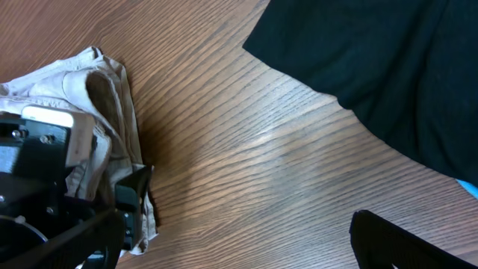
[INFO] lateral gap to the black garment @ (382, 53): 11.8 centimetres right
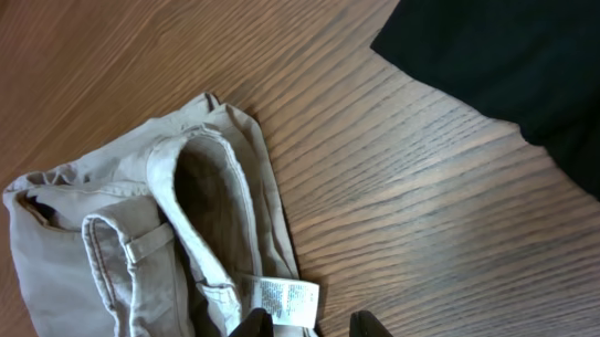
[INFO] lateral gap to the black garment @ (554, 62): 12.9 centimetres right
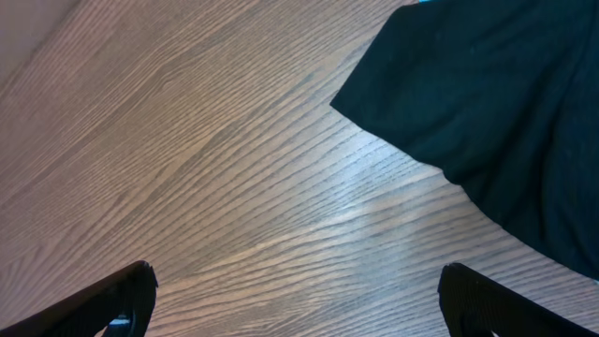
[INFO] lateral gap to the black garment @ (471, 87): 12.1 centimetres right
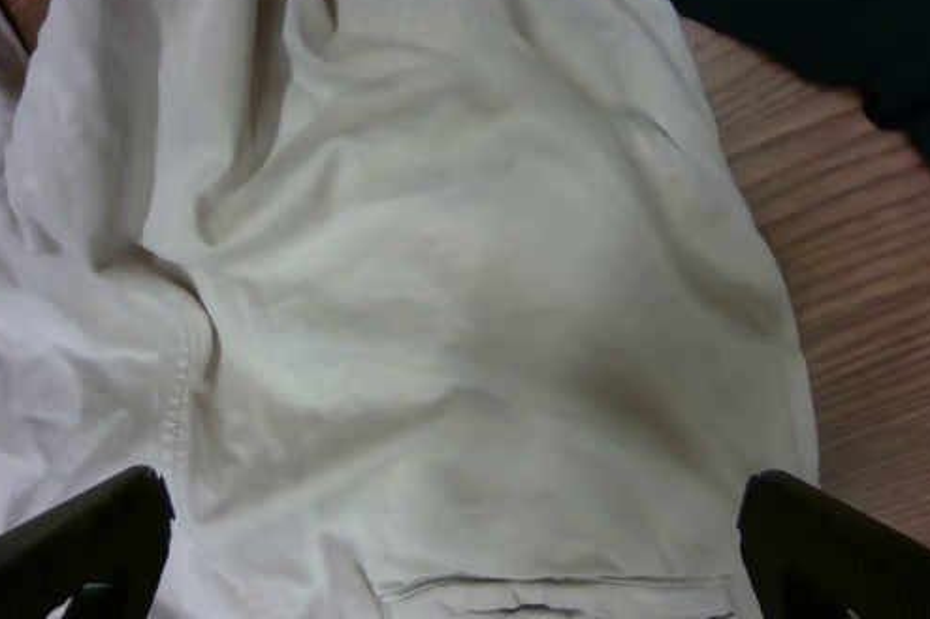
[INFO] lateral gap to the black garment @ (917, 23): 15.1 centimetres right
